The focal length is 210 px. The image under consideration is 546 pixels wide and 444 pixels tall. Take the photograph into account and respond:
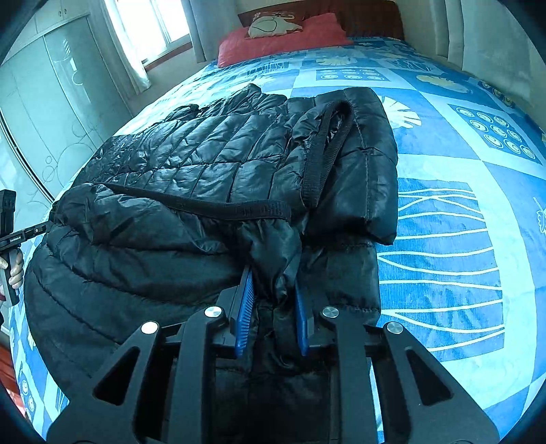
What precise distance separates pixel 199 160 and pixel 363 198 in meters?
0.162

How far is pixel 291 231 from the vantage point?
0.116 meters

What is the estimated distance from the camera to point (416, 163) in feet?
0.542

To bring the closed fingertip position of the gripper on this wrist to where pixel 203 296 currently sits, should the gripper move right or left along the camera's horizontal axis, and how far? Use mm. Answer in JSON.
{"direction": "left", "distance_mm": 44}

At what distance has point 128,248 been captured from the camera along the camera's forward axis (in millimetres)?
139

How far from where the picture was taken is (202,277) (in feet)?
0.395

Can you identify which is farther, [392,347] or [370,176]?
[370,176]

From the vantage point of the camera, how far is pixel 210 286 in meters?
0.119

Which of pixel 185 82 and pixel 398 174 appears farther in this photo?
pixel 185 82

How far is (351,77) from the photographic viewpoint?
0.357m

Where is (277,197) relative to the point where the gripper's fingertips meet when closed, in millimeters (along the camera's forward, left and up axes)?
(6, -2, 52)

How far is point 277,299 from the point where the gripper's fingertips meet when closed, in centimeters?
3.1

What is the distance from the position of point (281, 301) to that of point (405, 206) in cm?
12.0

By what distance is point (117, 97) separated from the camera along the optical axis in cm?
166.1

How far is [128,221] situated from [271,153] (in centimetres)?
13.2

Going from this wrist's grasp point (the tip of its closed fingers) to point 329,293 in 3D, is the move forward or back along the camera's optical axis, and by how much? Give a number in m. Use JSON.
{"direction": "back", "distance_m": 0.025}

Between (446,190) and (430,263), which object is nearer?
(430,263)

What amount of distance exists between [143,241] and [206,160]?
0.340ft

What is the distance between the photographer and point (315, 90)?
1.066ft

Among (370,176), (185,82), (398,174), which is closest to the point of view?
(370,176)

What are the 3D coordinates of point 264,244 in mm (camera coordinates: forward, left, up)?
(109, 5, -12)

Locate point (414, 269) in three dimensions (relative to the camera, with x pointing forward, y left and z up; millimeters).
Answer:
(112, -91, -32)

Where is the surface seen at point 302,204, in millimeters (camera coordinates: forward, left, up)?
(129, -18, 10)

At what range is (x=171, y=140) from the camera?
0.238m

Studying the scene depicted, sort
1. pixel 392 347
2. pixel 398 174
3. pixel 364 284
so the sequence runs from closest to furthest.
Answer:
pixel 392 347 < pixel 364 284 < pixel 398 174

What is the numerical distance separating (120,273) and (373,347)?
0.166 m
